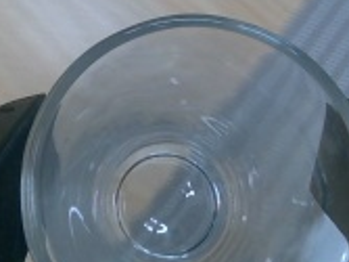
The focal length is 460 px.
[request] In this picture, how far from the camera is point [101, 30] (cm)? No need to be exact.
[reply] About 27 cm
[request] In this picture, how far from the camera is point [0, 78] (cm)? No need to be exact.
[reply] About 25 cm
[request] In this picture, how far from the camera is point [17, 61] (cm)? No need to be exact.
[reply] About 25 cm
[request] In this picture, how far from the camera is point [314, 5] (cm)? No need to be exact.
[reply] About 30 cm
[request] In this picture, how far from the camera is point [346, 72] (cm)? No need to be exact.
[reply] About 30 cm
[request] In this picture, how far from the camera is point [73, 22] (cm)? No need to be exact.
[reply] About 27 cm
